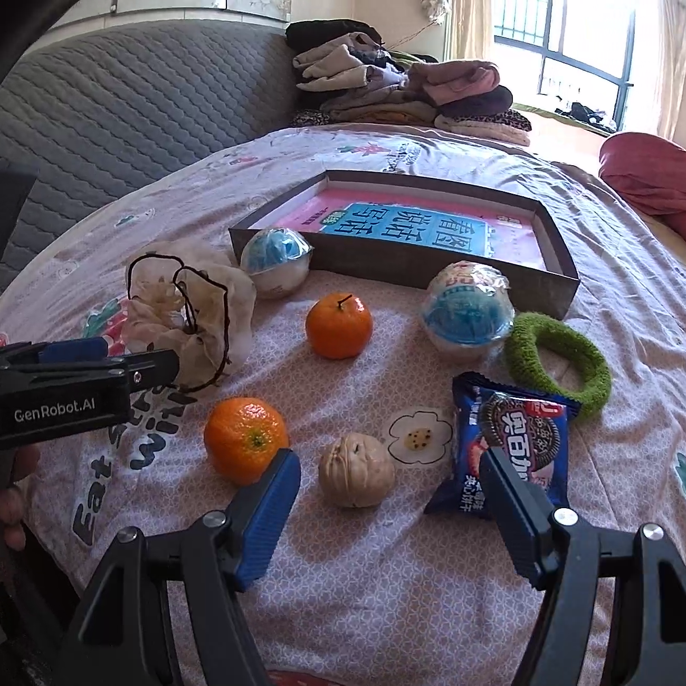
**If I nudge the orange @ (245, 438) away from the walnut, which way does it travel in the photo, left or right?**
Left

**If I stand where the camera is, which way do I move my hand to go from the walnut to the orange @ (245, 438), left or right?**
Left

